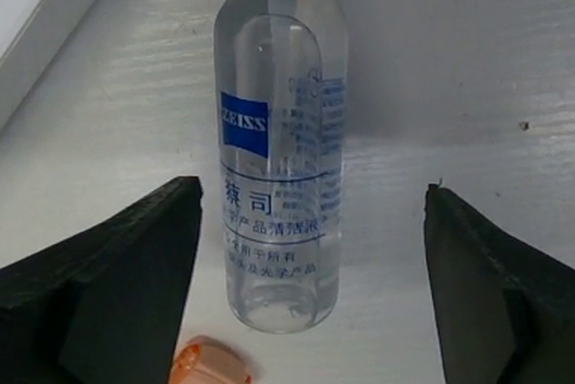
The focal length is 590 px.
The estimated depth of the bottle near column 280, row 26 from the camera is 0.128 m.
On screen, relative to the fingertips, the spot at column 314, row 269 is lower.
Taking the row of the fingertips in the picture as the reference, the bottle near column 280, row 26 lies above it.
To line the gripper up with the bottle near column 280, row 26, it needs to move 0.005 m left.
